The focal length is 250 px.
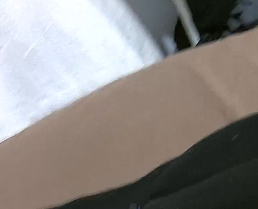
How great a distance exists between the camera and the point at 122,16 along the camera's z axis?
591mm

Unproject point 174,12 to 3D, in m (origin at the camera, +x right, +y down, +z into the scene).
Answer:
(0.126, -0.272, 0.697)

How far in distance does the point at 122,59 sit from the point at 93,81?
0.083 metres

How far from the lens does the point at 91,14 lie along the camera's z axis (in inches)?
21.10

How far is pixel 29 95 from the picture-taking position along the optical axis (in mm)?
581

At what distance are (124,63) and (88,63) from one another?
0.267 ft

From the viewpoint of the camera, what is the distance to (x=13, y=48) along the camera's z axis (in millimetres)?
546

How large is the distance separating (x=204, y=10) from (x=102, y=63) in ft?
1.005

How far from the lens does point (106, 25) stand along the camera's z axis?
1.800ft

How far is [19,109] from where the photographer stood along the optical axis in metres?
0.588

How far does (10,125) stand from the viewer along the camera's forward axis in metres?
0.592

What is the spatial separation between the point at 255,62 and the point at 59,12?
0.439 meters

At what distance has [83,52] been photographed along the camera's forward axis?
0.562m

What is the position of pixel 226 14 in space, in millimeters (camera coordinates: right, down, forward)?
(246, -247, 600)

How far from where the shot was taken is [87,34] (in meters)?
0.549

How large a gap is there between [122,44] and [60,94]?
183 millimetres

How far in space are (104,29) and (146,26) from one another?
17.2 centimetres

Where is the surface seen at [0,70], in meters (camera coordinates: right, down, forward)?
(-0.310, -0.094, 0.557)
